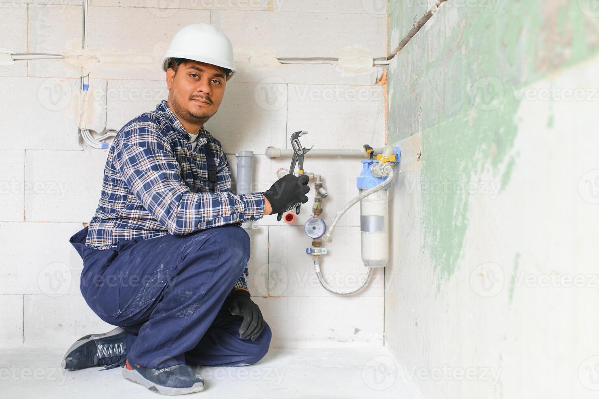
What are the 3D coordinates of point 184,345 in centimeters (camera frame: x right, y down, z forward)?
(-40, 51, 166)

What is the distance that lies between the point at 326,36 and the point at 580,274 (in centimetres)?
169

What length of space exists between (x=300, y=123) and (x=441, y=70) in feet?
2.80

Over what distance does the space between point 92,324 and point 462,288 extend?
1.66m

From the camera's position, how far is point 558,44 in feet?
2.93

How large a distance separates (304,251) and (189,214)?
75 cm

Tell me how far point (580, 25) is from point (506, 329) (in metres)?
0.65

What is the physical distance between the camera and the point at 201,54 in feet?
6.15

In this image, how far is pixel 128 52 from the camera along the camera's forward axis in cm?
216

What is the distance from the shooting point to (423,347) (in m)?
1.62

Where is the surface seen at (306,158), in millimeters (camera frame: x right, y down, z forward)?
(32, -188, 2211)

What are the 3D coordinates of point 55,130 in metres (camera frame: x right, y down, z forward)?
(-1.11, -0.31, 2.15)

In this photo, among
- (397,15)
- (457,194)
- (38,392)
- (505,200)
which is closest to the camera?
(505,200)

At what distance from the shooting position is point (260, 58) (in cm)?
220

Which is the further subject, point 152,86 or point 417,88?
point 152,86

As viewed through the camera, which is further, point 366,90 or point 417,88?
point 366,90

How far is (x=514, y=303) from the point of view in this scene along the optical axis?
1.04 meters

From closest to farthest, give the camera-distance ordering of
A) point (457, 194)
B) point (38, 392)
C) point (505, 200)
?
point (505, 200) → point (457, 194) → point (38, 392)

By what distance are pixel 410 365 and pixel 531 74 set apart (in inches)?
47.3

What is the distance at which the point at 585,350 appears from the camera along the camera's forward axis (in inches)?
32.7

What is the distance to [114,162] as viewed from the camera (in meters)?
1.82

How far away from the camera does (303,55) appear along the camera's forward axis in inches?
86.9
